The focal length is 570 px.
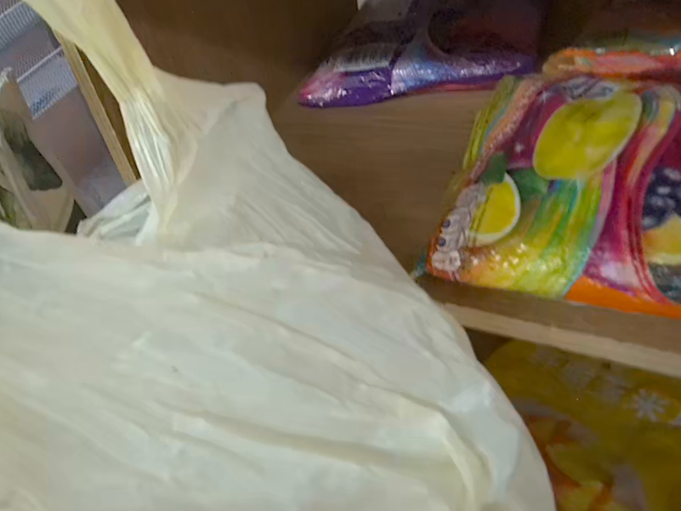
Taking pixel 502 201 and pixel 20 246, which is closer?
pixel 20 246

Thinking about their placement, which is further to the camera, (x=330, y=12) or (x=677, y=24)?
(x=330, y=12)

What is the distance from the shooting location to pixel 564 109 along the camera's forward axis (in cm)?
28.3

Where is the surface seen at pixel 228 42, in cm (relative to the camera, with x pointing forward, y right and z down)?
(35.5, -7.2, -12.1)

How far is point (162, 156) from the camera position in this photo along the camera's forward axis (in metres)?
0.170

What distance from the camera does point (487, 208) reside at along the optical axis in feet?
0.854

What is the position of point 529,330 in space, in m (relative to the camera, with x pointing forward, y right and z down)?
(0.250, 0.068, 0.029)

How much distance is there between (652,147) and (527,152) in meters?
0.040

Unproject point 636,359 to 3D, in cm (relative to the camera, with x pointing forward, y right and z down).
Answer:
(23.8, 9.8, 3.6)

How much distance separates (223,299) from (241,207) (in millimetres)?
32

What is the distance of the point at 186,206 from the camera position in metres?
0.170

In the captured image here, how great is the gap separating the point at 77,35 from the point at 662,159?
0.678 ft

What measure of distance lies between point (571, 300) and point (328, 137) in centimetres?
18.2

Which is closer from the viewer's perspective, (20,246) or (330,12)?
(20,246)

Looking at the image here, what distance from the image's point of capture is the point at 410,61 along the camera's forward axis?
1.244ft

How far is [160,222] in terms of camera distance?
0.540 ft

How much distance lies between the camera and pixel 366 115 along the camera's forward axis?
1.252 ft

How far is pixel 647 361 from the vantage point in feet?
0.777

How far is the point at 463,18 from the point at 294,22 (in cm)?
10.7

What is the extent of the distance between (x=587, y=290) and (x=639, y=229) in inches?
0.94

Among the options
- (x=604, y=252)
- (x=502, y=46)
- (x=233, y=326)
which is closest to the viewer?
(x=233, y=326)

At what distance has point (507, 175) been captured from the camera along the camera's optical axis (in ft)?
0.875

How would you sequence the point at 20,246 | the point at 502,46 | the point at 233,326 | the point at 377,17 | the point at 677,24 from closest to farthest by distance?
the point at 20,246 < the point at 233,326 < the point at 677,24 < the point at 502,46 < the point at 377,17
